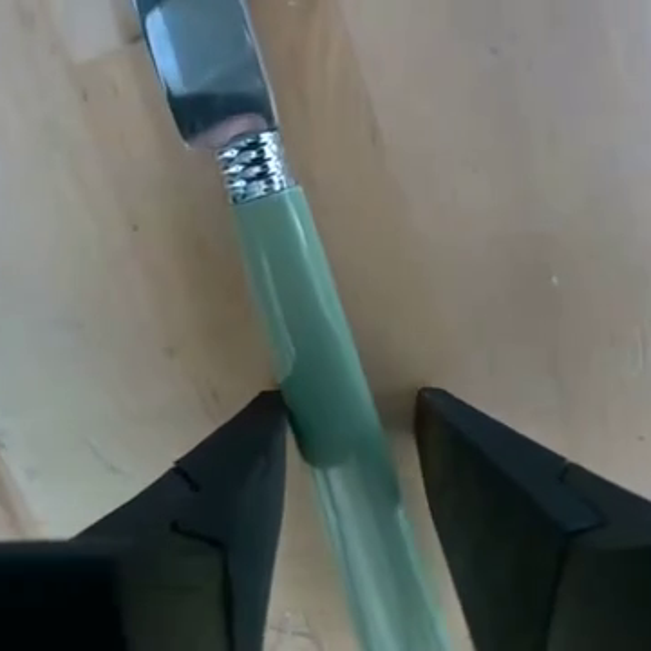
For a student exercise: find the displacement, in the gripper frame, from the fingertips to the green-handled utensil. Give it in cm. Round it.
Left 3 cm; up 7 cm; back 0 cm

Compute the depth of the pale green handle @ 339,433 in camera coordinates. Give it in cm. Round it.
About 9 cm

